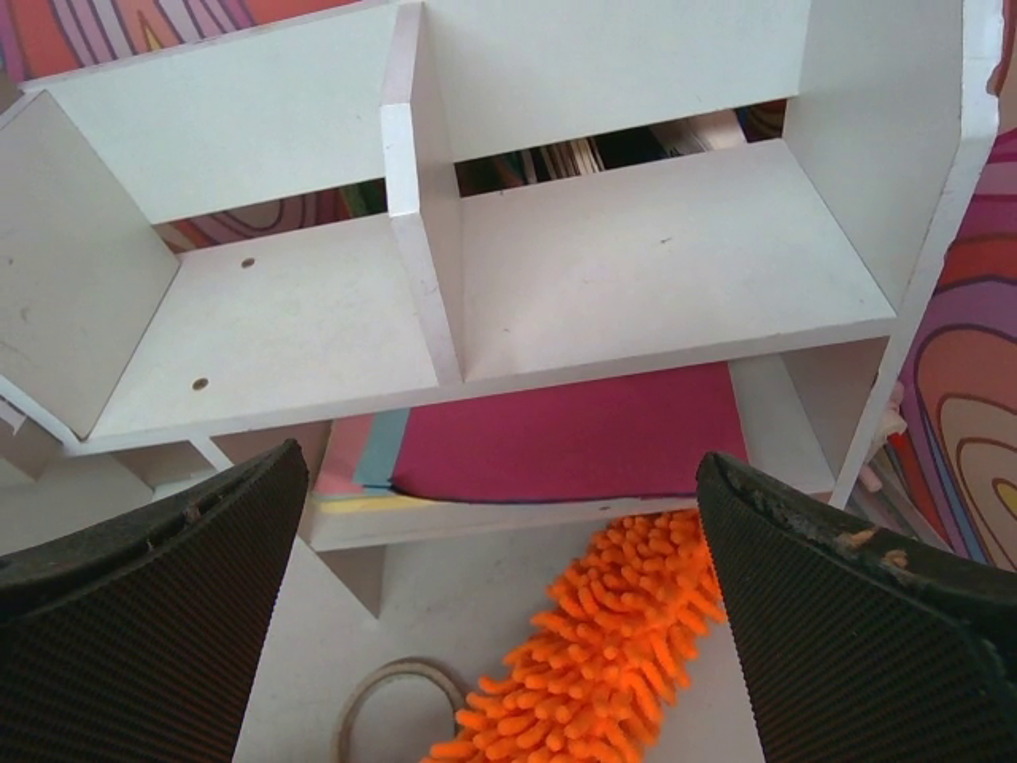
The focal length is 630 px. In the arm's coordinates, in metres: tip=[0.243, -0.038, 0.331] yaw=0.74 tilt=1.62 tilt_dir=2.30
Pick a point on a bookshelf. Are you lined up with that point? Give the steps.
Bookshelf: at (774, 258)
Where the gripper would land, going straight down: (594, 723)
Error right in the picture: about 0.111 m
Error up in the picture: about 0.151 m
Picture right, in the arm's axes = (cos(yaw), sin(yaw)) = (cos(0.74), sin(0.74)) = (0.738, 0.674)
Picture up, in the arm's axes = (-sin(yaw), cos(yaw)) = (-0.674, 0.738)
Move = error right * picture right + error up * picture up = 0.111 * (0.738, 0.674) + 0.151 * (-0.674, 0.738) = (-0.020, 0.186) m
Goal = tip + move = (0.243, -0.038) + (-0.020, 0.186) = (0.223, 0.148) m
Length of the move = sqrt((-0.020)^2 + 0.186^2) = 0.187 m
Lined up (within 0.02 m)? 0.187 >= 0.02, so no
